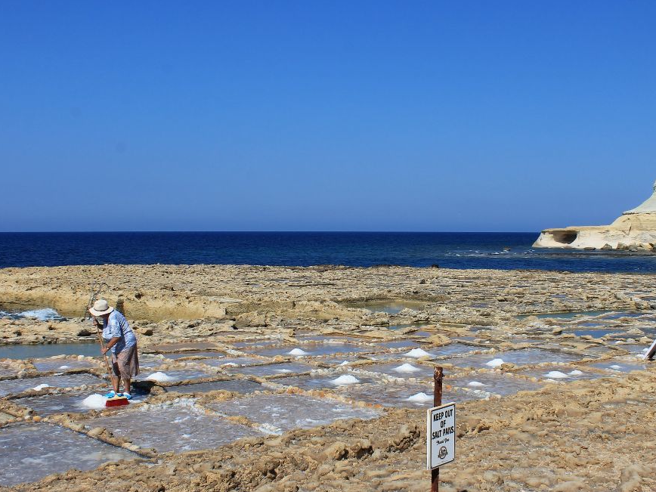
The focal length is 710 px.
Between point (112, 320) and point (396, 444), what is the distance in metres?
3.99

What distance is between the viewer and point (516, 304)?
77.7ft

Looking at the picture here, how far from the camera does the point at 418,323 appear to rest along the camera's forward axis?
1870 cm

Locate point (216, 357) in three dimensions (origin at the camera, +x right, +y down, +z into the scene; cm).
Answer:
(-200, 200, 1274)

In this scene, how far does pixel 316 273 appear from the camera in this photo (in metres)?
40.5

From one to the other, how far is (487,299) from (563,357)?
1273 centimetres

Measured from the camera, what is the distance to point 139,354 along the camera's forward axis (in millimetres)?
12935

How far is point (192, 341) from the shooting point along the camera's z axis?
14706 mm

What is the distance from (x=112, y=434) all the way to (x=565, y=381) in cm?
666

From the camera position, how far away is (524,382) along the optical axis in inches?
410

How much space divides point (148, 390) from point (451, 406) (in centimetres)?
587

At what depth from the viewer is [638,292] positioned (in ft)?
94.1

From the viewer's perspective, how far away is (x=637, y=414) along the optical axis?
25.4 feet

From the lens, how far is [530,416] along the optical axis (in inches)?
303

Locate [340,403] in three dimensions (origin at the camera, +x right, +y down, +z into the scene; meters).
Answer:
(0.16, 2.01, 8.94)

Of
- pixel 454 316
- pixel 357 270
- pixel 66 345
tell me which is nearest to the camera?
pixel 66 345

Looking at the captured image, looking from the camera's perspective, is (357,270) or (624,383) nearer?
(624,383)

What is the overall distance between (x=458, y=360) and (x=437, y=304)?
39.3 ft

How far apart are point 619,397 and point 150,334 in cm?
1069

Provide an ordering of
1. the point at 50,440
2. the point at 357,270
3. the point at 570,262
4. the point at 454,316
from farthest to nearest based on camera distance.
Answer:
the point at 570,262
the point at 357,270
the point at 454,316
the point at 50,440

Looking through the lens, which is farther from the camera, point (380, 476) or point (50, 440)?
point (50, 440)

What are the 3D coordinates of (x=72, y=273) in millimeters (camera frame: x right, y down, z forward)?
(-13069, 1412, 36703)

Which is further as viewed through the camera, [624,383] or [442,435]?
[624,383]
